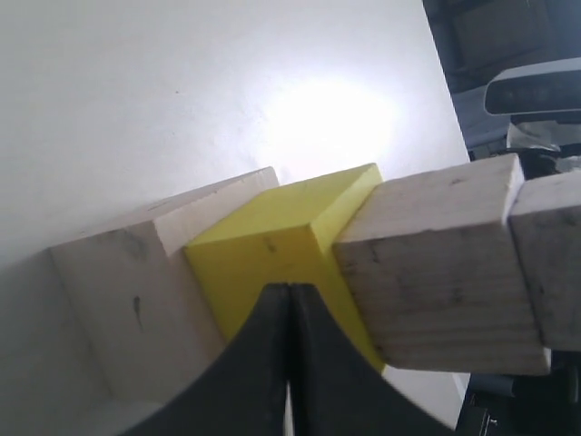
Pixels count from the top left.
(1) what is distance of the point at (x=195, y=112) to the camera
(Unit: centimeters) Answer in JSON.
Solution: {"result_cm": 30}
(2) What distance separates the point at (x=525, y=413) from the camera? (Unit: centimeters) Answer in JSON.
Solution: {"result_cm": 129}
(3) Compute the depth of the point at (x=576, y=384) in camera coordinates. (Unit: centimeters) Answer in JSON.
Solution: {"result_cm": 117}
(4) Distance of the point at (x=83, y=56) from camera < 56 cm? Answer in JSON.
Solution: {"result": true}
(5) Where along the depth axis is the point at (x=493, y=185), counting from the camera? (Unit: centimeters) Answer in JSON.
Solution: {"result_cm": 13}
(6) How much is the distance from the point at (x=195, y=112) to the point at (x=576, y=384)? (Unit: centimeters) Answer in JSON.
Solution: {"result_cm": 131}
